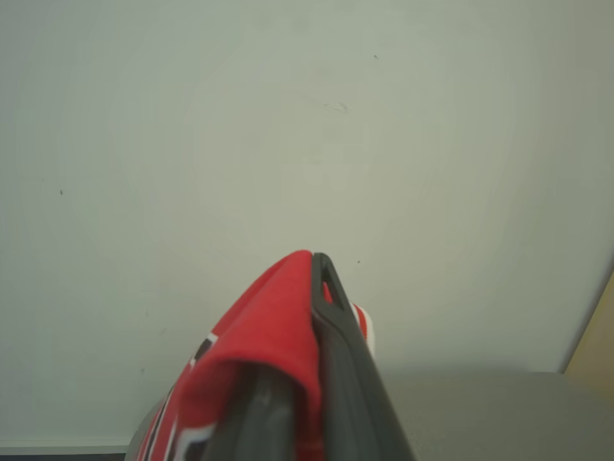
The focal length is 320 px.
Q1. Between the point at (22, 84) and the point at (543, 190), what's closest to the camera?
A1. the point at (22, 84)

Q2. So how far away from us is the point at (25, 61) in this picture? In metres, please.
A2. 0.472 metres

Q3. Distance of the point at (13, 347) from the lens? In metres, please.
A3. 0.558 metres

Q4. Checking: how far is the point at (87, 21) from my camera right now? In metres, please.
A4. 0.476 metres

